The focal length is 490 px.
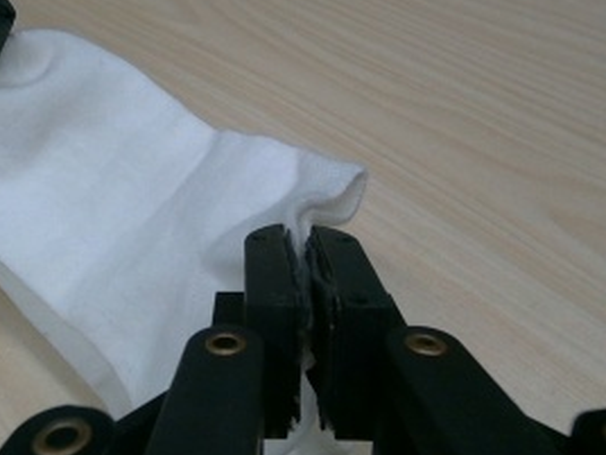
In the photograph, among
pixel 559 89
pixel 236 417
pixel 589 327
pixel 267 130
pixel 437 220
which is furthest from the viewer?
pixel 559 89

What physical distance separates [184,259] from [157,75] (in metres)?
0.156

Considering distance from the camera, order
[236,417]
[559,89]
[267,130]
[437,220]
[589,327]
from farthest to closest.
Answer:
1. [559,89]
2. [267,130]
3. [437,220]
4. [589,327]
5. [236,417]

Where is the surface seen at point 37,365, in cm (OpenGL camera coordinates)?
(-9.0, -4.7, -15.7)

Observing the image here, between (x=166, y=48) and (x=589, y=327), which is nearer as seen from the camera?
(x=589, y=327)

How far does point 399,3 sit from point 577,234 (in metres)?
0.163

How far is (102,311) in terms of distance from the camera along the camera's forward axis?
0.123 metres

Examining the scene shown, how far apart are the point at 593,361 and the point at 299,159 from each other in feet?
0.402

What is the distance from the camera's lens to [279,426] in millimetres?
77

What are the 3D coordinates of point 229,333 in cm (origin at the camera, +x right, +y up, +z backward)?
(-1.1, -1.6, -7.2)

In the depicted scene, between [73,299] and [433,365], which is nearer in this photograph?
[433,365]

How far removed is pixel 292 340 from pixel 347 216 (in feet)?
0.209

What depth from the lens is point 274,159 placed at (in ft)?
0.431

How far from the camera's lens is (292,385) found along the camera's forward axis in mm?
78

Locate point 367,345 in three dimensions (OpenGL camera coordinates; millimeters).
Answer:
(10, -18, -77)

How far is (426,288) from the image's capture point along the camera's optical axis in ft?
0.600

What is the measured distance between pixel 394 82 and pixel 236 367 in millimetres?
209

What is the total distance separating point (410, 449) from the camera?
6.6 cm

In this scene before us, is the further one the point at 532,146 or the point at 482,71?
the point at 482,71

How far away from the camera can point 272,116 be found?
0.751ft

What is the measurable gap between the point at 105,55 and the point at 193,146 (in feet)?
0.166

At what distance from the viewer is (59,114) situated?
0.523 feet

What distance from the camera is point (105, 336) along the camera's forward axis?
11.8cm
